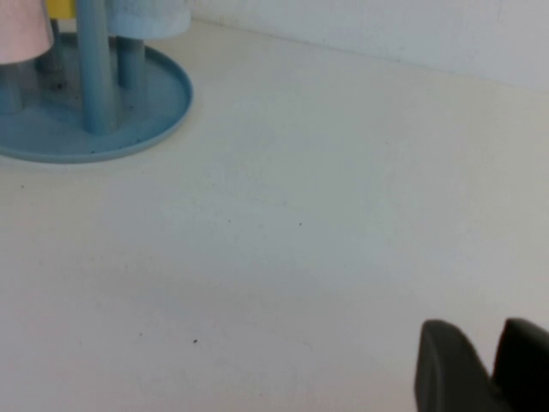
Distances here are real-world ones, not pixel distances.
Q: Now find how far the point at (292, 391) is from the point at (480, 381).
A: 17.4 cm
Q: Work out how far the point at (518, 288) is from the point at (210, 116).
A: 24.5 cm
Q: what is distance of the point at (279, 119) to the camera
A: 40.9 cm
Q: Not the pixel distance, the real one: how far is the point at (279, 119) from the point at (104, 232)?
A: 17.5 cm
Q: How far does the point at (480, 381) lie from the point of view of this shot?
A: 8.8 cm
Q: Quick one: the point at (292, 391) nearer the lens than the point at (518, 288)? Answer yes or no.
A: Yes
Q: The point at (104, 232) or the point at (210, 116): which one is farther away from the camera?
A: The point at (210, 116)
